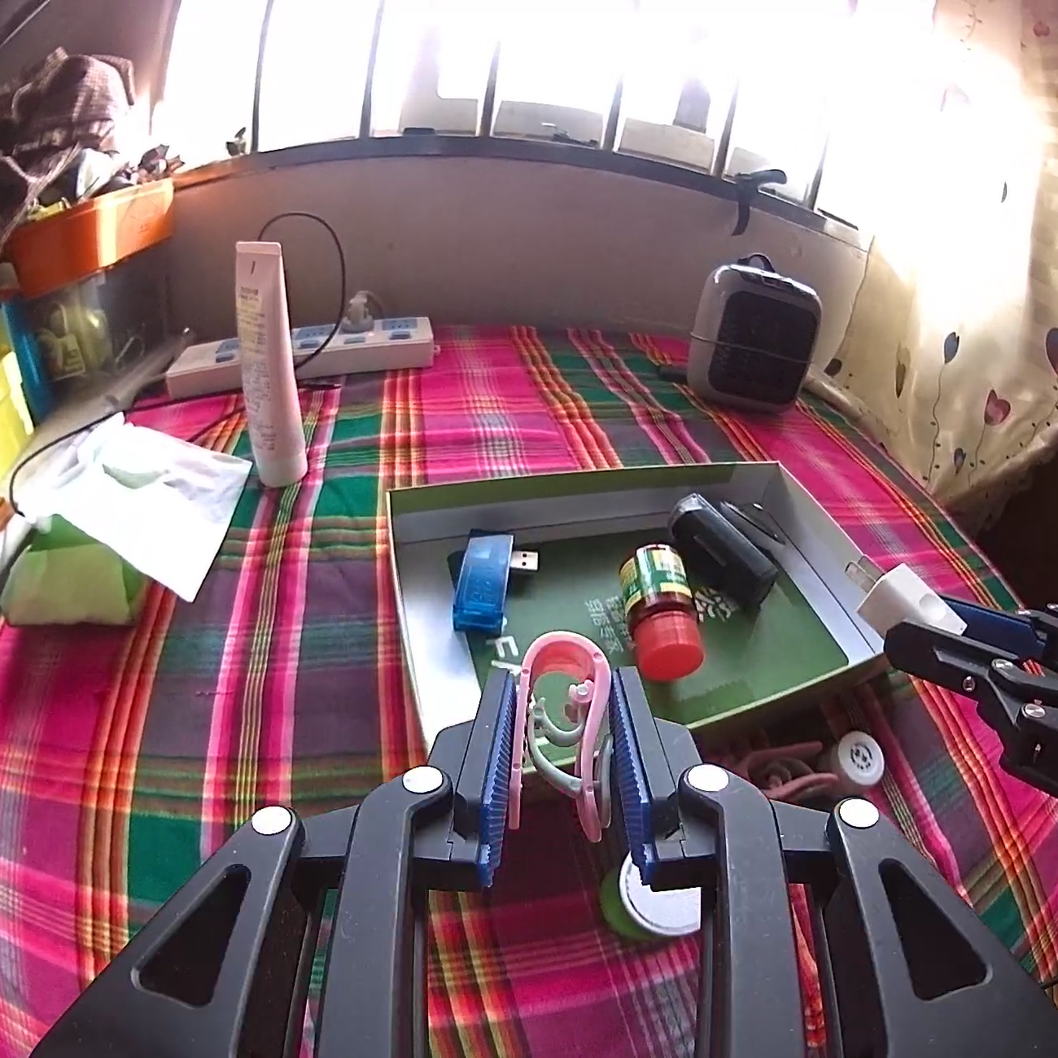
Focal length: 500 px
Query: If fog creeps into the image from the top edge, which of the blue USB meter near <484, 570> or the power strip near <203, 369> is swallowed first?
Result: The power strip
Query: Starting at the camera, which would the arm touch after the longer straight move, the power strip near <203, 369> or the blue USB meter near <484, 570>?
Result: The power strip
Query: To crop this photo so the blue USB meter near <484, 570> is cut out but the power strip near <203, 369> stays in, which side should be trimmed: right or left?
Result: Right
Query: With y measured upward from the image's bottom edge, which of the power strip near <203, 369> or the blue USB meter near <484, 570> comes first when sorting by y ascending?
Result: The blue USB meter
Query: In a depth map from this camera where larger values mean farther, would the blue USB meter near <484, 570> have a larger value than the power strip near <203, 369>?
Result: No
